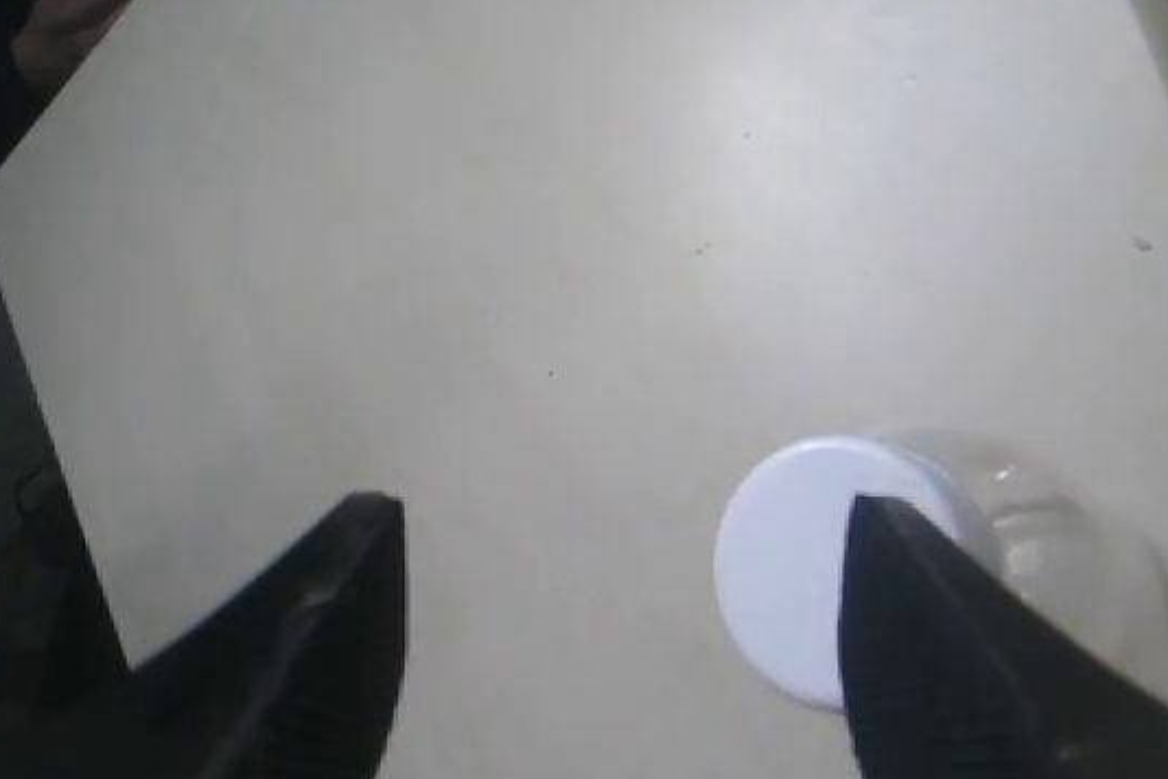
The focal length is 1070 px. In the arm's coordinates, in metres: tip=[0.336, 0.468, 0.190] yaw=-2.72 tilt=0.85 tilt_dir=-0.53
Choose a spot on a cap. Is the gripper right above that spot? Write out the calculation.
Cap: at (795, 567)
Spot straight below the gripper: (788, 584)
Error right in the picture ≈ 0.001 m
Error up in the picture ≈ 0.002 m
Picture right, in the arm's axes = (cos(yaw), sin(yaw)) = (cos(-2.72), sin(-2.72)) = (-0.912, -0.409)
Picture up, in the arm's axes = (-sin(yaw), cos(yaw)) = (0.409, -0.912)
Move = error right × picture right + error up × picture up = 0.001 × (-0.912, -0.409) + 0.002 × (0.409, -0.912) = (0.000, -0.002) m
Goal = tip + move = (0.336, 0.468) + (0.000, -0.002) = (0.336, 0.466) m
Distance to move = √(0.000² + (-0.002)²) = 0.002 m
Lined up (within 0.02 m)? 0.002 < 0.02, so yes
